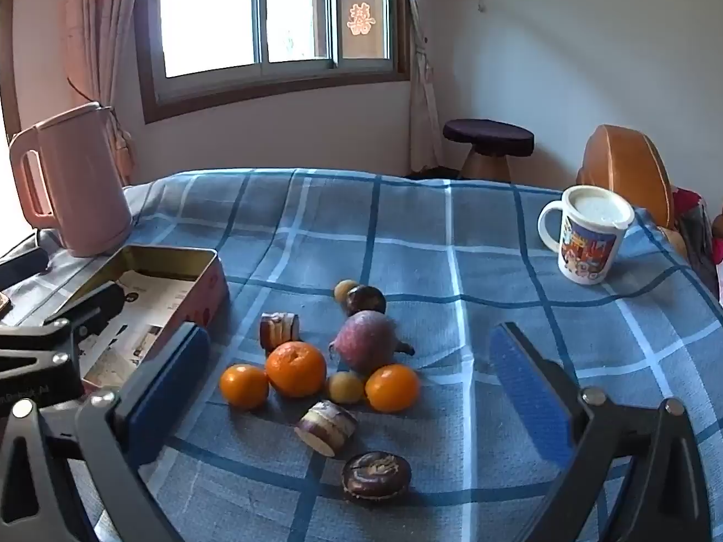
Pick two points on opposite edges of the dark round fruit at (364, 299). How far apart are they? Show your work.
Physical span ≈ 3.8 cm
Edges: (345, 301), (385, 298)
Apparent span = sqrt((385 - 345)^2 + (301 - 298)^2) = 40 px
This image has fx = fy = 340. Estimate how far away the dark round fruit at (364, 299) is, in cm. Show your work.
Depth = focal length * physical span / apparent span = 340 * 3.8 / 40 = 32.3 cm
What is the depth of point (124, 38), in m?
0.806
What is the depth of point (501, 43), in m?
2.032
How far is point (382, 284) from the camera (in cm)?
37.0
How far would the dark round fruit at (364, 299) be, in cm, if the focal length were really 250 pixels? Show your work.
Depth = focal length * physical span / apparent span = 250 * 3.8 / 40 = 23.8 cm
